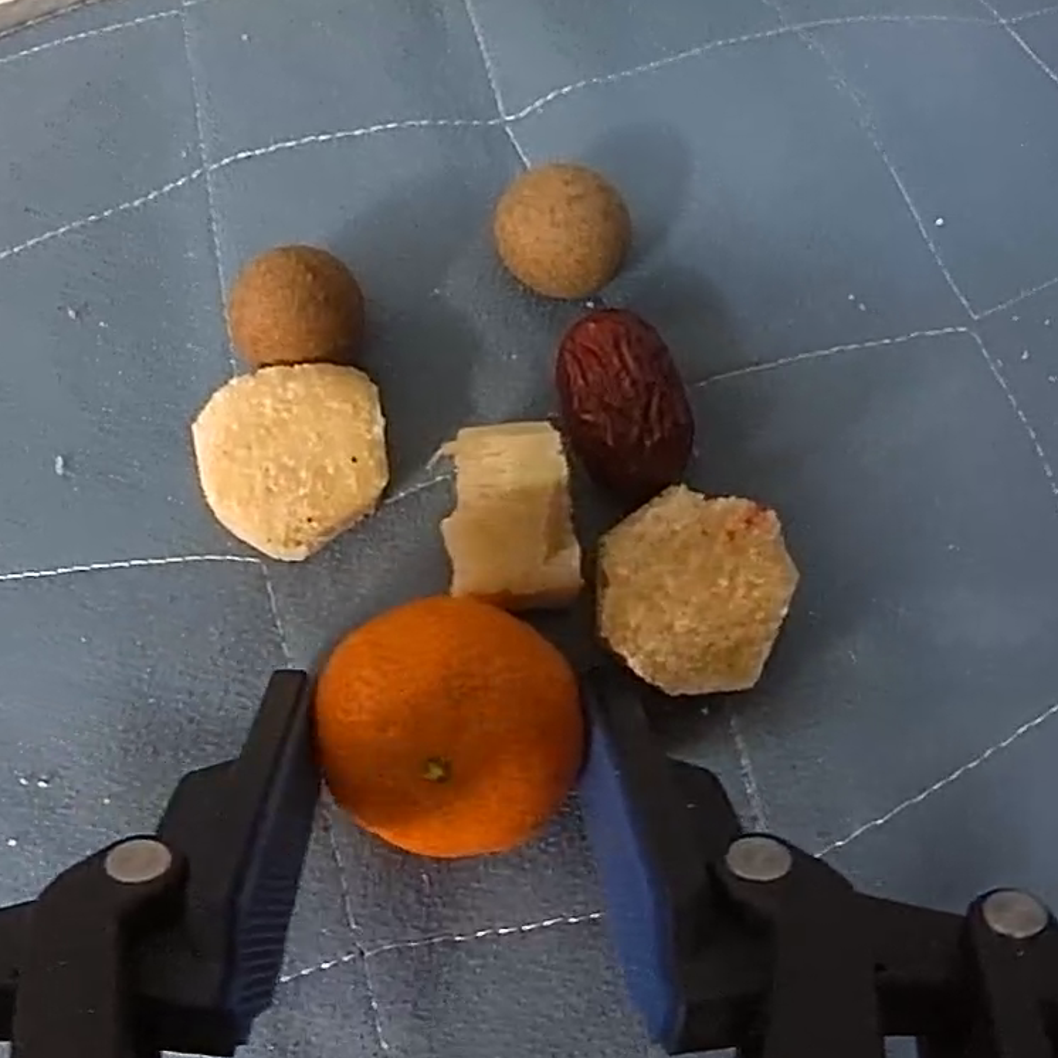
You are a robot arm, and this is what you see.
<question>Do you know how wide the tangerine at (444, 706) is? [centimeters] Reply in plain English.</question>
<answer>Somewhere near 3.3 cm.</answer>
<question>Nearer to camera: the tangerine at (444, 706), or the blue quilted cloth at (1036, 253)? Reply in plain English.</question>
<answer>The tangerine, I think.</answer>
<question>What distance is there between the blue quilted cloth at (1036, 253) and the tangerine at (444, 706)? [centimeters] Reply in plain English.</question>
<answer>13.7 cm</answer>
